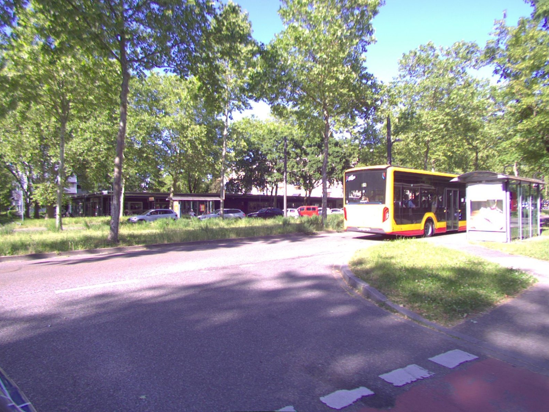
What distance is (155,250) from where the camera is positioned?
12845 mm

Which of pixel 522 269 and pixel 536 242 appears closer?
pixel 522 269

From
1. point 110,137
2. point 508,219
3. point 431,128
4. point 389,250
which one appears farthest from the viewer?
point 110,137

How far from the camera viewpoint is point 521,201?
549 inches

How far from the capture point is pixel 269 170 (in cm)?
5311

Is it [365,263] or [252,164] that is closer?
[365,263]

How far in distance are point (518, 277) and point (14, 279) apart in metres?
10.4

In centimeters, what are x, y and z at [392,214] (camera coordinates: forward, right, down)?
(1443, 492, 32)

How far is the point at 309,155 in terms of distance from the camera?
54767 mm

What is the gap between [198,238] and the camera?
50.9 feet

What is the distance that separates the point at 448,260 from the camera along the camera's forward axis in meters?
8.72

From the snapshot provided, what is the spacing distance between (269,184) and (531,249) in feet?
146

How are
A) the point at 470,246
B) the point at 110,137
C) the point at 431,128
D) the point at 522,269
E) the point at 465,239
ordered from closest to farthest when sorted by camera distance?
the point at 522,269, the point at 470,246, the point at 465,239, the point at 431,128, the point at 110,137

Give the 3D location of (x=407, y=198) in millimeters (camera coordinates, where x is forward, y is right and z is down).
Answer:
(15586, 5983, -324)

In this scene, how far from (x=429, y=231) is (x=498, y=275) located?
10293 millimetres

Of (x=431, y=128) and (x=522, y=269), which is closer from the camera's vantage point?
(x=522, y=269)

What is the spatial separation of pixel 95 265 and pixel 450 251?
33.3 ft

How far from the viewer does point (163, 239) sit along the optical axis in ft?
49.1

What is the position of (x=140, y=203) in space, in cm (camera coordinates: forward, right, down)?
(6189, -2442, -42)

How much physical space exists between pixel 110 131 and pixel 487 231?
3477 centimetres

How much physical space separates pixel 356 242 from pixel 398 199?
8.35 feet

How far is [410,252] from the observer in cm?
994

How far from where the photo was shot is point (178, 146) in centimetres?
4080
